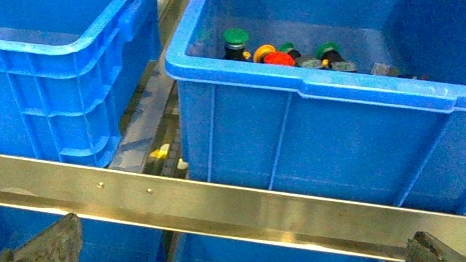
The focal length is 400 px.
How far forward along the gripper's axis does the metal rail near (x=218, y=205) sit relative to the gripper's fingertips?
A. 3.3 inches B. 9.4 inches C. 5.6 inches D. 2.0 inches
B.
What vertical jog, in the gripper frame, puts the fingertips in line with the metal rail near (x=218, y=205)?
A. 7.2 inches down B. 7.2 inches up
A.
